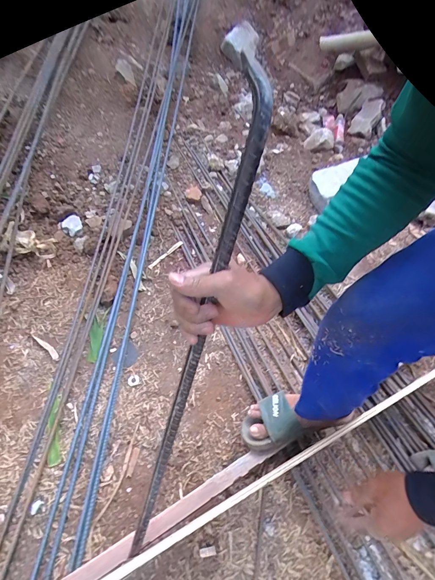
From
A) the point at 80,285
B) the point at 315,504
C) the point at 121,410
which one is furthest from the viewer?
the point at 80,285

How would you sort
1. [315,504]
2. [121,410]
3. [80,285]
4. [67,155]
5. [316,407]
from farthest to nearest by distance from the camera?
[67,155] > [80,285] > [121,410] > [315,504] > [316,407]

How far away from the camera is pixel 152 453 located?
0.826 m

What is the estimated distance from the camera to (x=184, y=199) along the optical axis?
4.441 feet

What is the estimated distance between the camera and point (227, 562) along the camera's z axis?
2.268 feet

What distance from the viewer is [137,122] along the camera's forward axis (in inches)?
54.84

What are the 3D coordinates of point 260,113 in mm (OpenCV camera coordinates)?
(40, -162, 295)

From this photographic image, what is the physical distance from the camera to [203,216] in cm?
132.2

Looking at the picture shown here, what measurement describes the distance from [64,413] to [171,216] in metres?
0.792

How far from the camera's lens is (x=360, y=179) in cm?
38.7

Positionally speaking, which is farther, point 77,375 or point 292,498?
point 77,375

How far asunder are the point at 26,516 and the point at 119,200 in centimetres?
102.8

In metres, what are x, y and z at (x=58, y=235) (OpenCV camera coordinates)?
(-0.604, -0.207, 1.223)

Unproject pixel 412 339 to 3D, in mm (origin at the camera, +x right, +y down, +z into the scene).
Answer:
(236, 60, 390)

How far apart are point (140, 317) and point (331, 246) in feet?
2.584

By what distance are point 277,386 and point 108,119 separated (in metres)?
1.284

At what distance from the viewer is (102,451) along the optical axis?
825 millimetres

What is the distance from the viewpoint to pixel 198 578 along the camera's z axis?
675 millimetres

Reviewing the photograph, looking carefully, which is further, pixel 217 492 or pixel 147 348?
pixel 147 348

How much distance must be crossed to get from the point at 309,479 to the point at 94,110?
156.0cm

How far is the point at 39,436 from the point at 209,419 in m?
0.443

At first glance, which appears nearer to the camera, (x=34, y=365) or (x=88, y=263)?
(x=34, y=365)

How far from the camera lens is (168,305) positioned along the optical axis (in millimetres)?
1065
